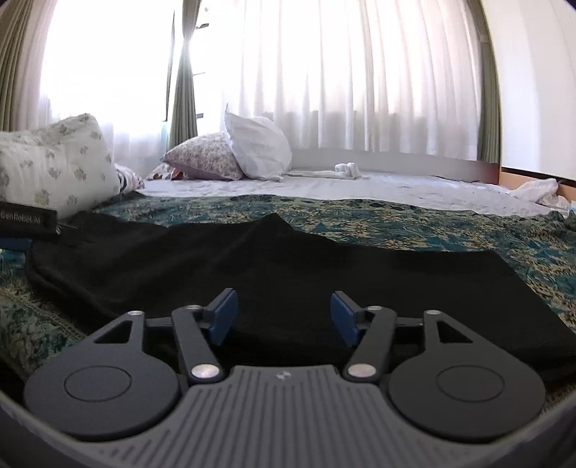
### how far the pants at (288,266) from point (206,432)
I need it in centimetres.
About 23.6 cm apart.

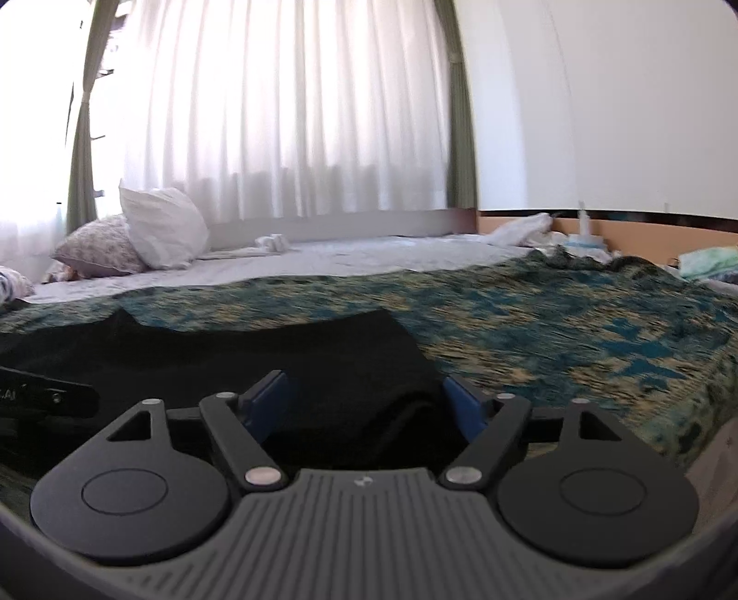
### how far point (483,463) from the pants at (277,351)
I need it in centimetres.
About 21.8 cm apart.

